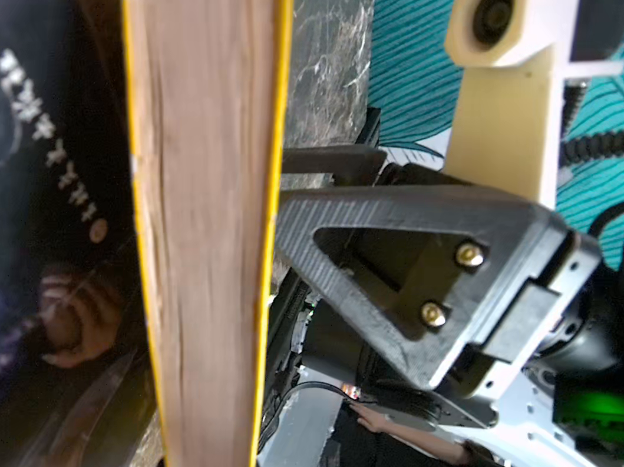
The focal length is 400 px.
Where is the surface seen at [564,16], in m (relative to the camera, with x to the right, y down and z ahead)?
(0.077, -0.065, 0.157)

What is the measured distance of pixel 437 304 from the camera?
0.147m

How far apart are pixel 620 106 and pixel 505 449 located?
35.6cm

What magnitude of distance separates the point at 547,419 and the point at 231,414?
1.009 ft

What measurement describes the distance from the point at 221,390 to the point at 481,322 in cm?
10.9

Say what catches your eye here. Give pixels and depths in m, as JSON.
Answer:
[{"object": "page block", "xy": [203, 216], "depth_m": 0.054}]

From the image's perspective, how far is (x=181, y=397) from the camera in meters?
0.060

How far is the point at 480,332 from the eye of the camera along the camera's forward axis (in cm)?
15.0

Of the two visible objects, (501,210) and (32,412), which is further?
(501,210)

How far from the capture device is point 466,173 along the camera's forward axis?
7.53 inches

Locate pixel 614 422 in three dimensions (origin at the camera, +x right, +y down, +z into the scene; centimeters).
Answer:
(13.6, 8.4, 23.0)

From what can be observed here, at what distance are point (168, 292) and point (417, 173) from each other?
0.148 m

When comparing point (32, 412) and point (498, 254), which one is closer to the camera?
point (32, 412)

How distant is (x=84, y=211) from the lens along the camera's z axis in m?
0.073

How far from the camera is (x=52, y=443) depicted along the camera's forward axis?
0.082 m

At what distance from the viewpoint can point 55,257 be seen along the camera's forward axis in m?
0.069

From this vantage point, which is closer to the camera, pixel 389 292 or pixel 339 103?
pixel 389 292

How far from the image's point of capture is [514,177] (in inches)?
6.88
